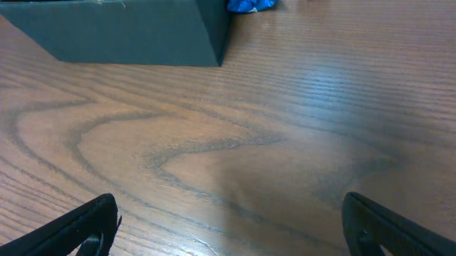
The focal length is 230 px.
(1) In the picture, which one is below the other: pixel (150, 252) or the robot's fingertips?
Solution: pixel (150, 252)
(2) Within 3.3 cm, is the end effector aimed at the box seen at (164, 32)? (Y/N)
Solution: N
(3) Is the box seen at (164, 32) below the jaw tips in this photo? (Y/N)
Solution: N
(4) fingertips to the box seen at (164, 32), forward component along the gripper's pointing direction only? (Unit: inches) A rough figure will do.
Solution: 5 in
